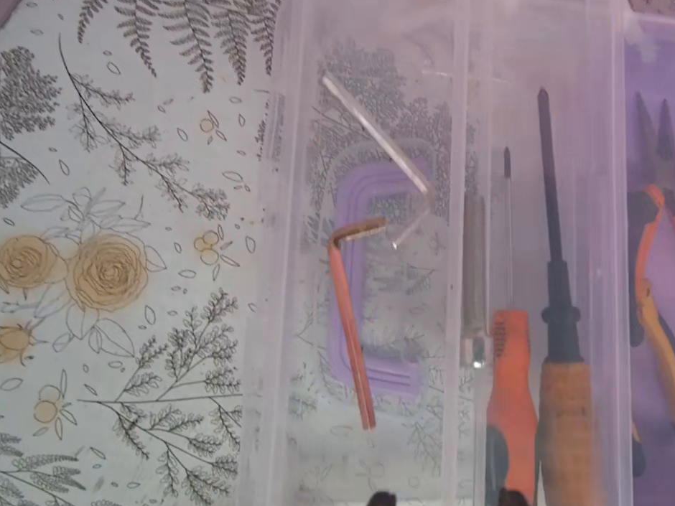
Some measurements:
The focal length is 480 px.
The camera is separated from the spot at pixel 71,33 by 31.9 cm.
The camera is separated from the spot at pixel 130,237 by 30.5 cm.
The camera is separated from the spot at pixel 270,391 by 28.8 cm.
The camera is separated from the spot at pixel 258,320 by 29.5 cm.
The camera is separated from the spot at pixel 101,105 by 31.4 cm.
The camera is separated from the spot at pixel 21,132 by 31.4 cm.
